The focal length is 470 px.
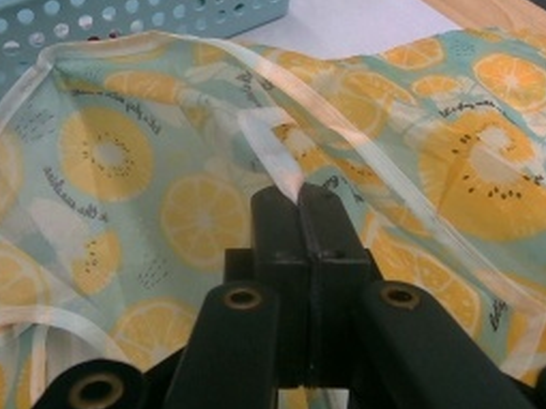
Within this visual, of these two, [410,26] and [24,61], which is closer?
[24,61]

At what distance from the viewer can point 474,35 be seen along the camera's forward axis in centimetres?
32.6

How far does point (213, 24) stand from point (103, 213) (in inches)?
7.40

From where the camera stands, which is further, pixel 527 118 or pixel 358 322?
pixel 527 118

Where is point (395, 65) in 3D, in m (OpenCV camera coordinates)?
(0.080, -0.092, 0.309)

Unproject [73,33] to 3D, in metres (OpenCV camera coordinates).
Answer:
(-0.121, -0.104, 0.272)

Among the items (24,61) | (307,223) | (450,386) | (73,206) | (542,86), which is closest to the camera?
(450,386)

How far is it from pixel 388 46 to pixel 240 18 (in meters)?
0.109

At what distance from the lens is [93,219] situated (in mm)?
190

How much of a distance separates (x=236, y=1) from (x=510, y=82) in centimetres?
18.8

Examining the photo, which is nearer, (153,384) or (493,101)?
(153,384)

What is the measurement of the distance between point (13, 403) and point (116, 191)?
0.315ft

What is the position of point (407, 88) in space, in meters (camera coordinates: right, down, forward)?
(0.085, -0.073, 0.298)

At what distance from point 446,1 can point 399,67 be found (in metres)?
0.134

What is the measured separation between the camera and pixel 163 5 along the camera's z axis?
0.289 metres

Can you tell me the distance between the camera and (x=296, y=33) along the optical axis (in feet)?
1.143

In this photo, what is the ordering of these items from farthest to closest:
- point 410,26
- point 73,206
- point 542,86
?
point 410,26 → point 542,86 → point 73,206

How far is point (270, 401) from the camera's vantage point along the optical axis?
0.176ft

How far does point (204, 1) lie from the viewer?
30.5cm

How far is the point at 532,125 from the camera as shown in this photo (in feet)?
0.936

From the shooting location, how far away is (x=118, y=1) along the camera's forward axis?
0.887 ft

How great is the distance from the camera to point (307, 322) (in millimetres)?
83

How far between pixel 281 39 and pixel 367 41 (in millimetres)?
63
